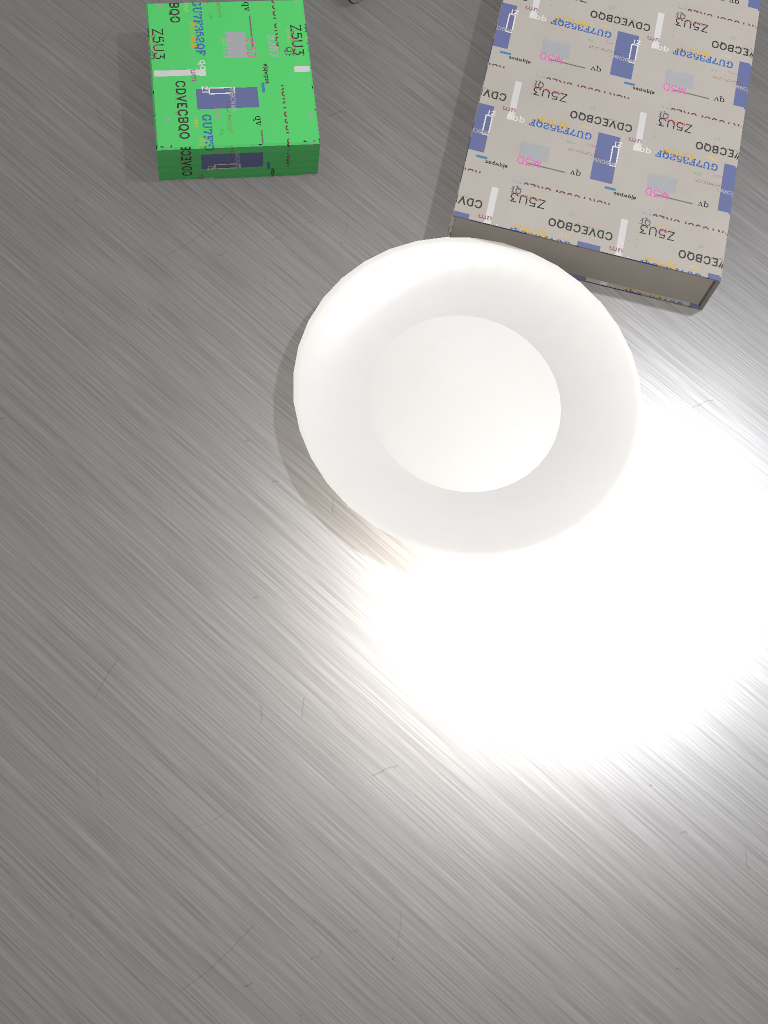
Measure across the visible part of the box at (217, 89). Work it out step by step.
Actual size ≈ 7.5 cm
Opposite edges: (152, 92), (312, 85)
Size in pixels = √((312 - 152)² + (92 - 85)²) = 160 px
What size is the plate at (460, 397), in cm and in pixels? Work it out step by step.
Actual size ≈ 15.6 cm
Opposite edges: (294, 397), (640, 397)
Size in pixels = 640 - 294 = 346 px
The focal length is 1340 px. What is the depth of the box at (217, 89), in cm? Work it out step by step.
Depth = focal length · actual size / size in pixels = 1340 · 7.5 / 160 = 62.8 cm
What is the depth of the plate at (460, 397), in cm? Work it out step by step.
Depth = focal length · actual size / size in pixels = 1340 · 15.6 / 346 = 60.4 cm
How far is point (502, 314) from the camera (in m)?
0.625
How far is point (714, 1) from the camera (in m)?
0.675
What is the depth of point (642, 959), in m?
0.536
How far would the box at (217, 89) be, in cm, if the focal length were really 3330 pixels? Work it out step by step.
Depth = focal length · actual size / size in pixels = 3330 · 7.5 / 160 = 156.1 cm
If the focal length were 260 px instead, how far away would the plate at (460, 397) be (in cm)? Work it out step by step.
Depth = focal length · actual size / size in pixels = 260 · 15.6 / 346 = 11.7 cm
